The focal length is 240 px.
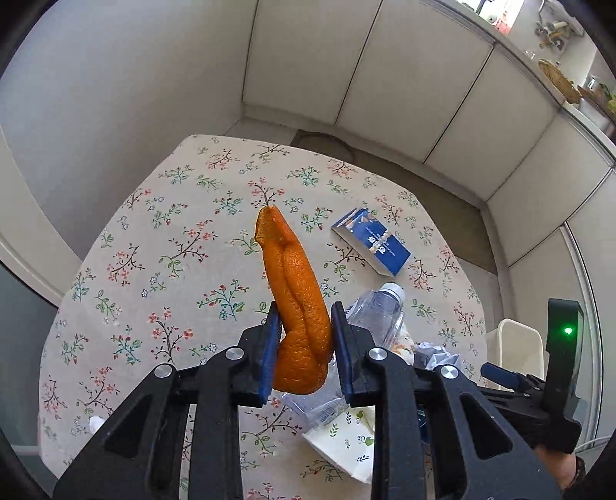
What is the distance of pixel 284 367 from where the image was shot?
10.5 cm

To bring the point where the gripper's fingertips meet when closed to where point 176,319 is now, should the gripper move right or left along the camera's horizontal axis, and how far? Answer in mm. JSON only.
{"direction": "left", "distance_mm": 140}

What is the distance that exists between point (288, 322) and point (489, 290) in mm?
960

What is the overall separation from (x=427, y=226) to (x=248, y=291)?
1.085 feet

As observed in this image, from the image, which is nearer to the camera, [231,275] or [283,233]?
[283,233]

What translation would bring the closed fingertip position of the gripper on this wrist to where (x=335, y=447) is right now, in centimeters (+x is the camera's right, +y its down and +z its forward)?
(2.5, 14.0, 2.7)

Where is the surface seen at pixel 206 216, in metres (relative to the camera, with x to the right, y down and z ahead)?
(-0.133, -0.046, 0.290)

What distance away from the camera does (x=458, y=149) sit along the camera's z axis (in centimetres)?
76.9

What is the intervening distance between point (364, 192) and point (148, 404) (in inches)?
15.24

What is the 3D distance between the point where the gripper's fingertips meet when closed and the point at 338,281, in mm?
165

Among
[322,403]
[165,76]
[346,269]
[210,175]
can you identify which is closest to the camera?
[322,403]

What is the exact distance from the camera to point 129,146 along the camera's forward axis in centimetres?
36.7

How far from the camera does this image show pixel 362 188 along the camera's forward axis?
0.38m

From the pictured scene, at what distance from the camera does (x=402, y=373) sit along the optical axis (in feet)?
0.21

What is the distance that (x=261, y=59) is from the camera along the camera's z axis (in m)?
0.66

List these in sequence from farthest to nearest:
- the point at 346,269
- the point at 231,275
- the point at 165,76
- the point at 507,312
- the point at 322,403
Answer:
the point at 507,312, the point at 165,76, the point at 346,269, the point at 231,275, the point at 322,403

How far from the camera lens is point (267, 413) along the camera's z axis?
194 mm

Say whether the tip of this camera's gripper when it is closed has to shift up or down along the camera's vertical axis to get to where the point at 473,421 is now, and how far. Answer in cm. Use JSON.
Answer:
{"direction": "down", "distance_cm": 1.7}

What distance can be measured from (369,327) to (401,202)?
26.6 centimetres

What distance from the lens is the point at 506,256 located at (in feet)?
2.36

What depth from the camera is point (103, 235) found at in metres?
0.23

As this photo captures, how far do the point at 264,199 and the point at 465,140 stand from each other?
2.918ft

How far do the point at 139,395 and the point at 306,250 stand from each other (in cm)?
25.8

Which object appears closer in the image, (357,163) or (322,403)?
(322,403)

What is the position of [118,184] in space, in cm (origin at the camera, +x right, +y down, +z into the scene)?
(-41.2, -14.7, 38.0)

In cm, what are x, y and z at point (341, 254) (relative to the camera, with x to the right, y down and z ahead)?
(4.3, 0.3, 30.7)

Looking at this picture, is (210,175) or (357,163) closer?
(210,175)
